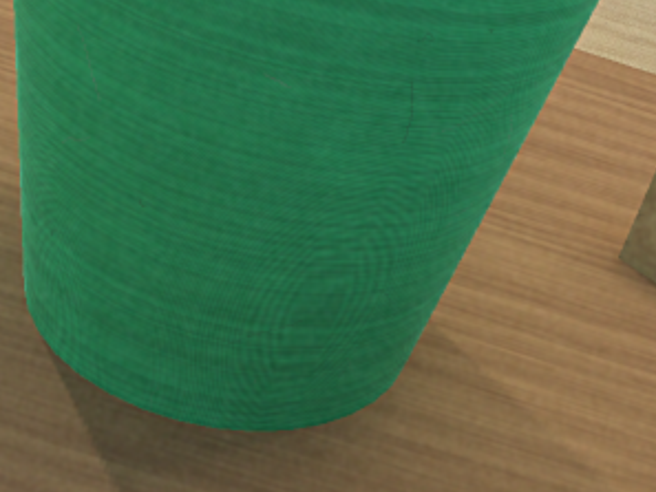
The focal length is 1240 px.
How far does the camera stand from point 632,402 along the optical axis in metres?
0.21

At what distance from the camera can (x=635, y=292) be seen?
23.6 cm

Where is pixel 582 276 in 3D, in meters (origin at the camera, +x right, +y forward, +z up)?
(0.049, 0.236, -0.006)

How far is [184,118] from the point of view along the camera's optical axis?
146 mm

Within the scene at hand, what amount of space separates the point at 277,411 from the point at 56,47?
0.06m

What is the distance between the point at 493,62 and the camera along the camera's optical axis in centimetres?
14.5

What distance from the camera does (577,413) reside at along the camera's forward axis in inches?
7.87

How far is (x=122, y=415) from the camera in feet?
0.57

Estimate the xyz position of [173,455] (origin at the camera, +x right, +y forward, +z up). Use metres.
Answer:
(-0.021, 0.171, -0.029)

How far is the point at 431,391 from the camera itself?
0.643 feet

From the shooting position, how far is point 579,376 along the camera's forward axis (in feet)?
0.69

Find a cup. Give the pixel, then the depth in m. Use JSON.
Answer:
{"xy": [301, 27], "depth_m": 0.135}
